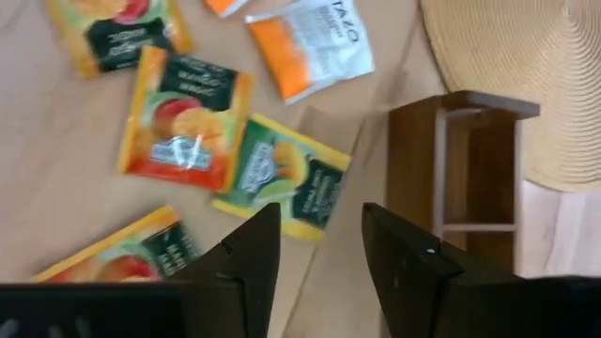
1. Horizontal alignment with the orange packet near x=189, y=113 requires moving which way, left or right?
Left
2. Estimate how far the yellow tea sachet near x=107, y=27 sits to the left or right of the gripper tips.
Left by 12.0 centimetres
3. Is the yellow tea sachet near x=107, y=27 still farther away than 12 centimetres along the line the tool tip is pointing?
No
4. Guess how far the orange packet near x=189, y=113 is from the lens.
18.3 centimetres
5. In the end effector frame, what up/down move lines me up with the yellow tea sachet near x=107, y=27?
Up by 7.0 centimetres
